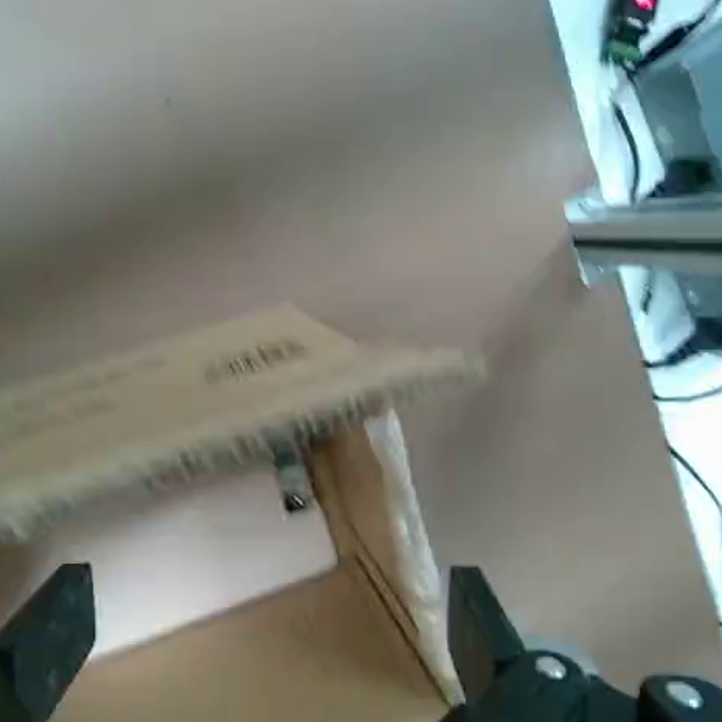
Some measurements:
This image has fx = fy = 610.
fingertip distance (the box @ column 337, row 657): 0.280m.
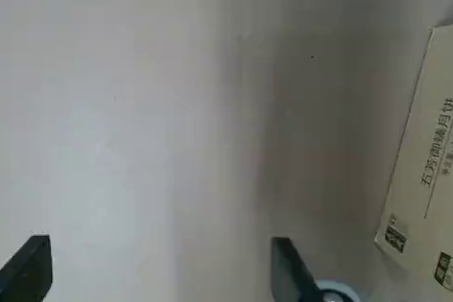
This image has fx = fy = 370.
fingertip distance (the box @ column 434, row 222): 0.448m.
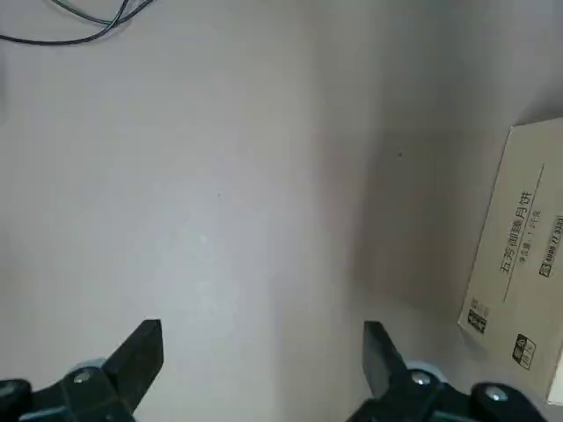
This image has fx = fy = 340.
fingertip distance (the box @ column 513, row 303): 0.444m.
